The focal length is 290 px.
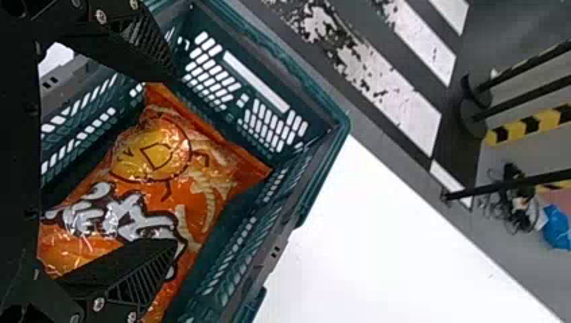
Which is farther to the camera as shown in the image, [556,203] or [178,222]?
[556,203]

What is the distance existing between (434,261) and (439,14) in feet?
8.733

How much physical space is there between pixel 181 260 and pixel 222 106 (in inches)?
7.40

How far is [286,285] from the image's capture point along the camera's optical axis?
0.377 meters

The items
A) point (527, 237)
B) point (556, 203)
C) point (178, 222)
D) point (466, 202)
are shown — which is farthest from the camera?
point (556, 203)

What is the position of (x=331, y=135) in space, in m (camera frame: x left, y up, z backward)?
(-0.046, 0.025, -0.289)

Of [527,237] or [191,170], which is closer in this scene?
[191,170]

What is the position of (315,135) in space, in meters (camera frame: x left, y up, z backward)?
(-0.033, 0.027, -0.321)

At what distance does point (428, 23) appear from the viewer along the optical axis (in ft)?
7.683

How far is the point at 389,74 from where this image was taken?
6.186 ft

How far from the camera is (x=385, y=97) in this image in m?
1.799

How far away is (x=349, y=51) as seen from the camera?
1.758m

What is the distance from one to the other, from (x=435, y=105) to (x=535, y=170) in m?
0.982

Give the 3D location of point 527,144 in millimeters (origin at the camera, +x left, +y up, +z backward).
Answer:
(-1759, 113, -2107)

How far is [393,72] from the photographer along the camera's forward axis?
1917 mm

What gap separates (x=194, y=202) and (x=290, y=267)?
6.84 inches

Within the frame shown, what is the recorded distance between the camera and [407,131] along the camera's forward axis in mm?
1805

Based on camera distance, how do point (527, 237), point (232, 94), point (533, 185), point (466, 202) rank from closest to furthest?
1. point (232, 94)
2. point (533, 185)
3. point (466, 202)
4. point (527, 237)

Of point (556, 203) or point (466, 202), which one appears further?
point (556, 203)

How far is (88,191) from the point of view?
24.7 centimetres

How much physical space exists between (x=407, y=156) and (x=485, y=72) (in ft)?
5.031

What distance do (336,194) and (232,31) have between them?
0.935ft

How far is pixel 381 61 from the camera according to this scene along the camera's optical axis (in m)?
1.887
